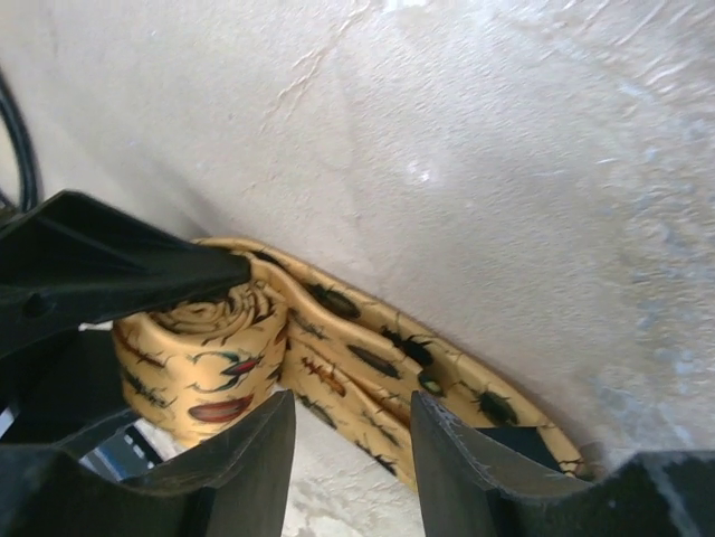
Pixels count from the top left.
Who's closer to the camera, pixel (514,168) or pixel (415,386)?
pixel (514,168)
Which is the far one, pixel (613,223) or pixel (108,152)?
pixel (108,152)
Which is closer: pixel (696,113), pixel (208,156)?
pixel (696,113)
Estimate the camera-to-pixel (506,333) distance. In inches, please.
5.8
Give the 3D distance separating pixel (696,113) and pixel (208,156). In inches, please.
6.8
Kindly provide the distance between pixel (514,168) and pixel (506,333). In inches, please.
2.0
